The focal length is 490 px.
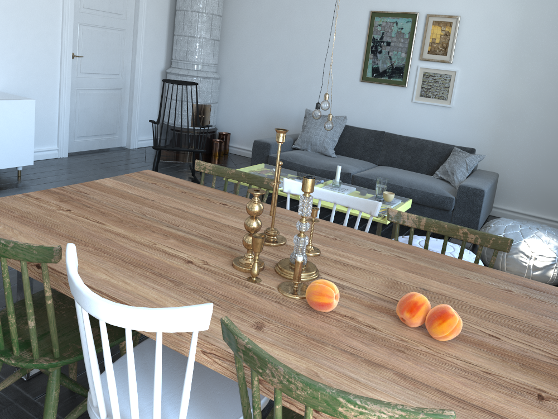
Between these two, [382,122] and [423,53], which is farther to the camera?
[382,122]

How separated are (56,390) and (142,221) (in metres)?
0.60

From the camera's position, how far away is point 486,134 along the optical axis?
512 centimetres

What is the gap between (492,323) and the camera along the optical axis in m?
1.40

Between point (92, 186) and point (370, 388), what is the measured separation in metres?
1.56

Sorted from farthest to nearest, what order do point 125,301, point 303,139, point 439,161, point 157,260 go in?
point 303,139 → point 439,161 → point 157,260 → point 125,301

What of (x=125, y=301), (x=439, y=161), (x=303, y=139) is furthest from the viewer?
(x=303, y=139)

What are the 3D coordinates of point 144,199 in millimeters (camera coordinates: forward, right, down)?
(2078, -566, -43)

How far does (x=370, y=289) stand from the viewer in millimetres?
1518

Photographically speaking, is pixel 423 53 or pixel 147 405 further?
pixel 423 53

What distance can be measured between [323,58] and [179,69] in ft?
6.14

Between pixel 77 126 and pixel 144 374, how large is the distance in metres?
4.81

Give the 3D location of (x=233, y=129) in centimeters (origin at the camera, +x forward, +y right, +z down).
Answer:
(673, -63, -111)

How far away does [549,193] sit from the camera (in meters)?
4.95

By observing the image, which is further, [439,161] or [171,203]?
[439,161]

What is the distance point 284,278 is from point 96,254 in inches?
22.6

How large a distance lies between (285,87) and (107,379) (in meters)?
5.41

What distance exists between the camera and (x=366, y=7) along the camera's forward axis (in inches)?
215

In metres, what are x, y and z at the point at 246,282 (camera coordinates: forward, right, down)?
(1.46, -0.09, 0.21)

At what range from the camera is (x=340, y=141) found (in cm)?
550

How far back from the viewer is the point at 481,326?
1378 mm

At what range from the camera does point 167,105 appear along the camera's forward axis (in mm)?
6391

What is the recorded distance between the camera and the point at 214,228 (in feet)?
6.08
